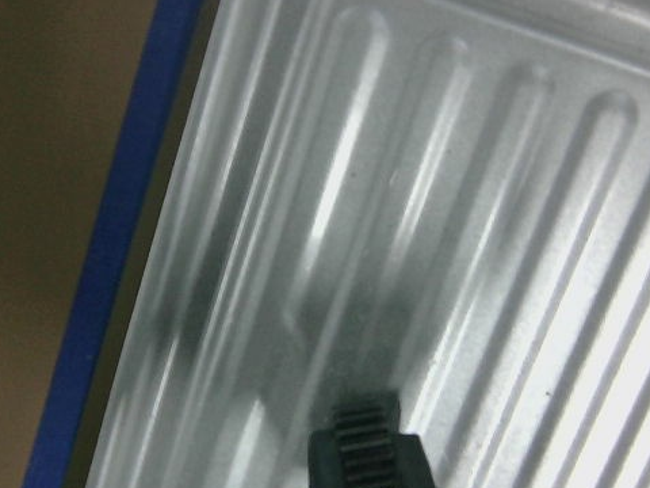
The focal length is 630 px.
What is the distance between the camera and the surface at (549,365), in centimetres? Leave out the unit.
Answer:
15.8
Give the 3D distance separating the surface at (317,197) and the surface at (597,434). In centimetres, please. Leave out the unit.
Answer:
9.4
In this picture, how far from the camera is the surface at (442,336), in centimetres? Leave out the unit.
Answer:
15.7
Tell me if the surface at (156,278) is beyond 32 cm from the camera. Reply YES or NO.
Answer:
NO
